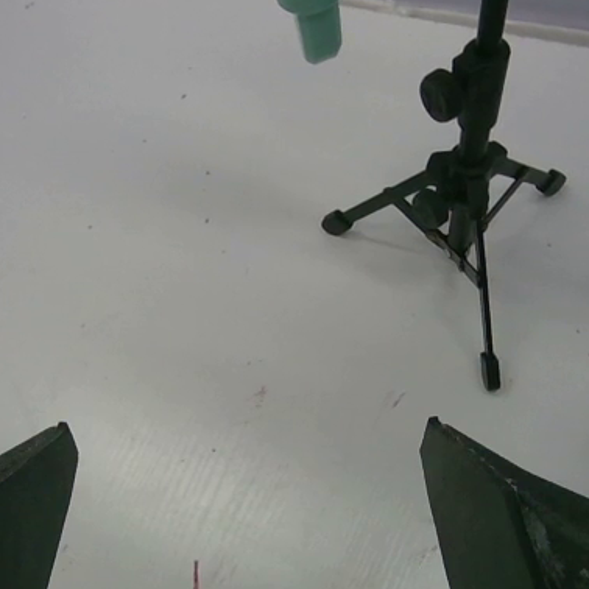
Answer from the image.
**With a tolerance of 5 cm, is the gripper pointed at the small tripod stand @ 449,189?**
no

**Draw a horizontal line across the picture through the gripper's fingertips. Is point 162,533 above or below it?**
below

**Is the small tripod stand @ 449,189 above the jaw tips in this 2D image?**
yes

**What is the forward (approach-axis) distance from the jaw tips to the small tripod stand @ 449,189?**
19.4 cm

